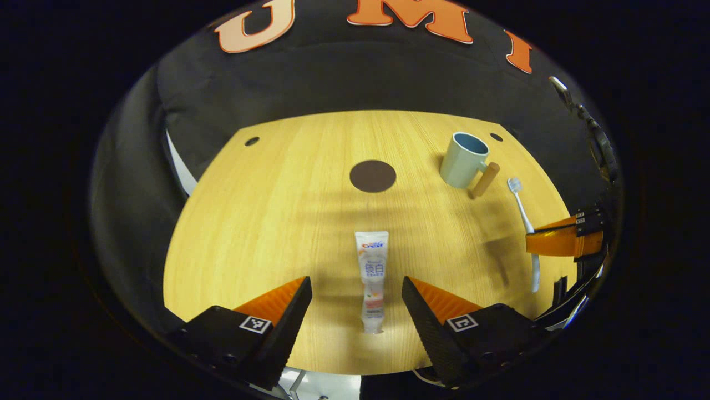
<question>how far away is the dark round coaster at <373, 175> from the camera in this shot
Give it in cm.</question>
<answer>It's roughly 31.9 cm from the lens.</answer>
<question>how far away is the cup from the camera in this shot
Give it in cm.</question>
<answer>It's roughly 22.4 cm from the lens.</answer>
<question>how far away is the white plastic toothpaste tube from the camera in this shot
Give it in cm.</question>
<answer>It's roughly 17.5 cm from the lens.</answer>
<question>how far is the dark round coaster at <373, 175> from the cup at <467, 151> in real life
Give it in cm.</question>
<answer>Around 17.2 cm.</answer>
